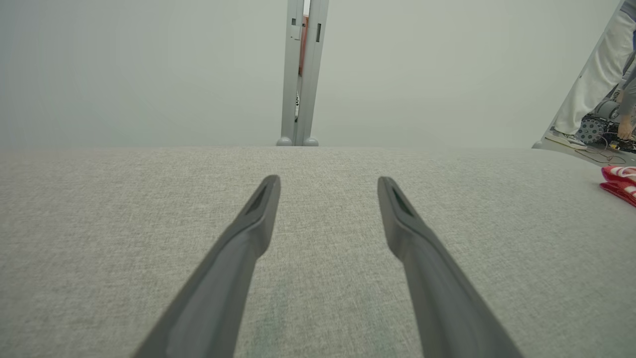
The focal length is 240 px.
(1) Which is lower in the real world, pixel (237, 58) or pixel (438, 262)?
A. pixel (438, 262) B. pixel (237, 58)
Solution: B
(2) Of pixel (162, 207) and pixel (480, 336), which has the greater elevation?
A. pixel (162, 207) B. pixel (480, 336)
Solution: B
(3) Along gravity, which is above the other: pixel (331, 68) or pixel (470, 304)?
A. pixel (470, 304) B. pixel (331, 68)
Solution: A
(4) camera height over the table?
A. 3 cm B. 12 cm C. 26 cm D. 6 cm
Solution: B
